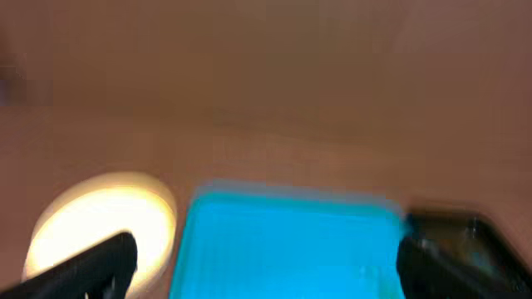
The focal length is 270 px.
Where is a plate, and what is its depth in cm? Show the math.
Location: (99, 220)
Endpoints: (38, 219), (174, 241)
Span in pixels = sqrt((174 - 38)**2 + (241 - 219)**2) = 138 px
Physical span ~ 21.1 cm
Distance from the camera = focal length * physical span / span in pixels = 270 * 21.1 / 138 = 41.3 cm
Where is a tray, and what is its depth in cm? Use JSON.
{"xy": [290, 248], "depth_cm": 45.3}
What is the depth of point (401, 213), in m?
0.569
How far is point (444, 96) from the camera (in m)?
0.675
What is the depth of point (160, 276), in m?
0.380
